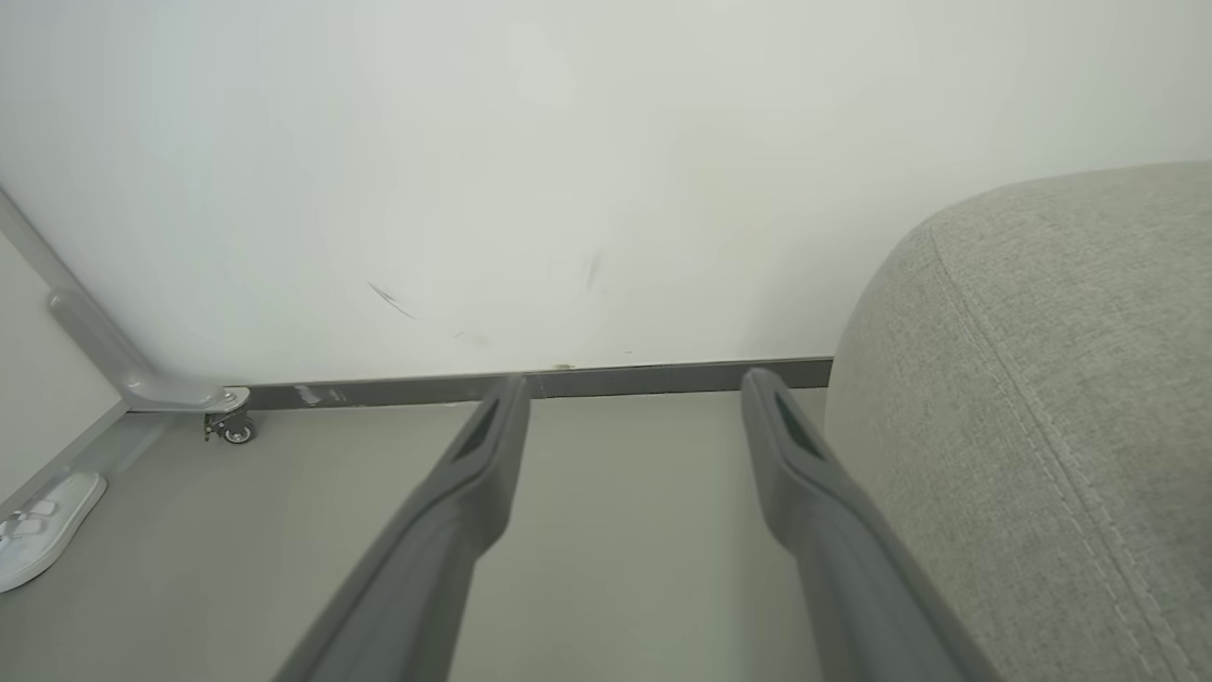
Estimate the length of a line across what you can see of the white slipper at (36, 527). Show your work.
Physical size ≈ 7.2 cm
Endpoints: (22, 510), (59, 554)
Apparent size = √((59 − 22)² + (554 − 510)²) = 57 px
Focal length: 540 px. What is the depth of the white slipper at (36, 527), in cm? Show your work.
Distance = focal length × physical size ÷ apparent size = 540 × 7.2 ÷ 57 = 68.2 cm
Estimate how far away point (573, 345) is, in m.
0.65
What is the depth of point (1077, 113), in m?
0.41
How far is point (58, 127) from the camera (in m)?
0.55
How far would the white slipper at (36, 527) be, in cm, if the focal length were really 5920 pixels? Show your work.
Distance = focal length × physical size ÷ apparent size = 5920 × 7.2 ÷ 57 = 747.8 cm
